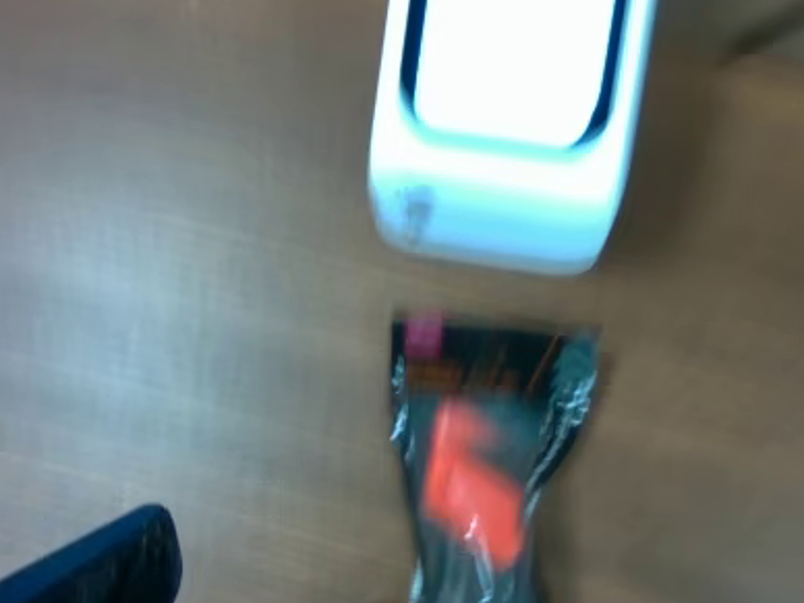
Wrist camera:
**In this image, how far are the gripper's fingertips from the dark packet?**
174 millimeters.

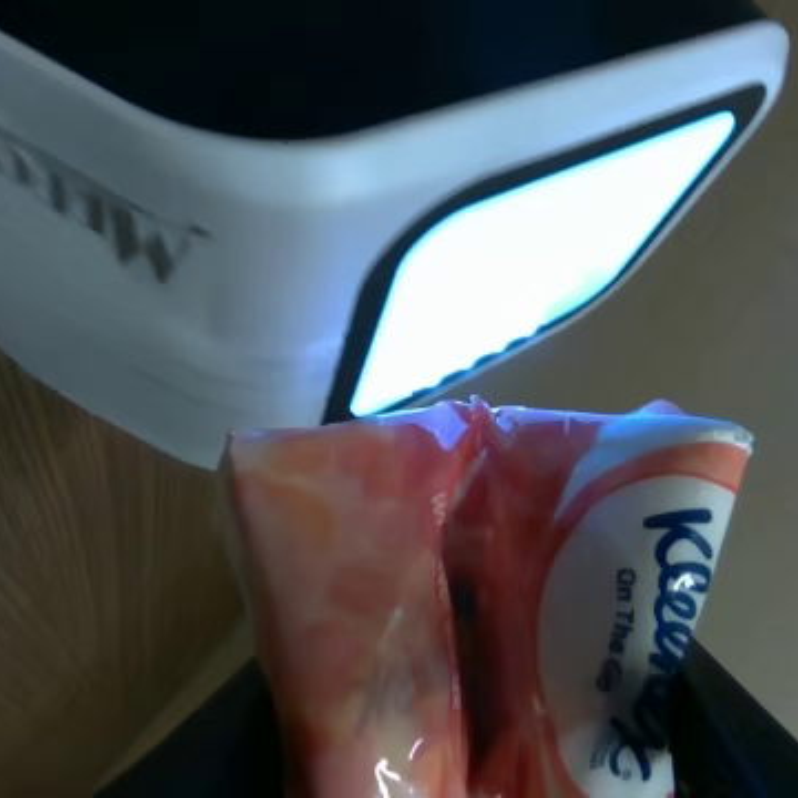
**In this image, how far are the gripper's fingertips from the pink-orange tissue pack?**
24 millimeters.

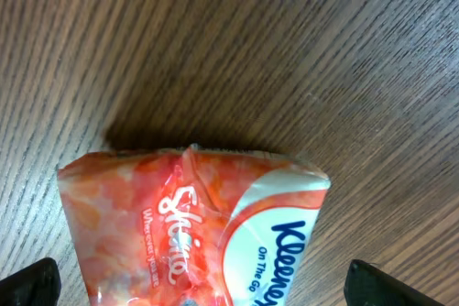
**In this image, how far are the gripper's fingertips from the packet?**
22 millimeters.

